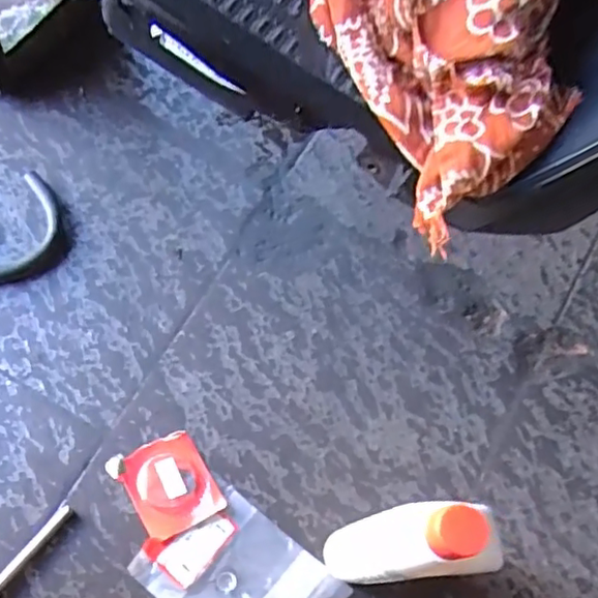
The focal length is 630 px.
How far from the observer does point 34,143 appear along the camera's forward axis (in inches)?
26.08

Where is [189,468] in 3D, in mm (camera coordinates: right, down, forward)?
(-93, 145, 522)

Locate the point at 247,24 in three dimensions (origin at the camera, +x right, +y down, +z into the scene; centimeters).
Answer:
(-3.1, -13.8, 36.1)

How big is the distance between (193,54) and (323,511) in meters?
0.366

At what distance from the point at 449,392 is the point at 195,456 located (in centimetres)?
24.3

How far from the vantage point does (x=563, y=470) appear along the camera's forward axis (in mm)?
603

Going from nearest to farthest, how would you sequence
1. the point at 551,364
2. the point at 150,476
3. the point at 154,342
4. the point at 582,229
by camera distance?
the point at 150,476 → the point at 154,342 → the point at 551,364 → the point at 582,229

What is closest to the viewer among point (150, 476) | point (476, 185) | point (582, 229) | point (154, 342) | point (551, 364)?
point (476, 185)

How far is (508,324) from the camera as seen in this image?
0.664m

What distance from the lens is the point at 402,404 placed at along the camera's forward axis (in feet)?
1.976

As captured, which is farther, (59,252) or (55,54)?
(55,54)

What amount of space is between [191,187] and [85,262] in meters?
0.133

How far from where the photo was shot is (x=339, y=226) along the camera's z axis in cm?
67.9

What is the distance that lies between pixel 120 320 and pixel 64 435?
122 millimetres

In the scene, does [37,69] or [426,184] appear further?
[37,69]

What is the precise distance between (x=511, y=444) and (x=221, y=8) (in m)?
0.437

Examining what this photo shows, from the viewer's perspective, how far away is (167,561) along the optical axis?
489 mm

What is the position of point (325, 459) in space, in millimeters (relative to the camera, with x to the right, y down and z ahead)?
(22, 144, 563)

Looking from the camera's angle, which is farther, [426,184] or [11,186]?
[11,186]

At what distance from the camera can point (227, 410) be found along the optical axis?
0.567 meters

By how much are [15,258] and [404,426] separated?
1.305ft

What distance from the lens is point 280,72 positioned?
1.228ft

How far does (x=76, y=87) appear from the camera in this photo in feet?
2.259
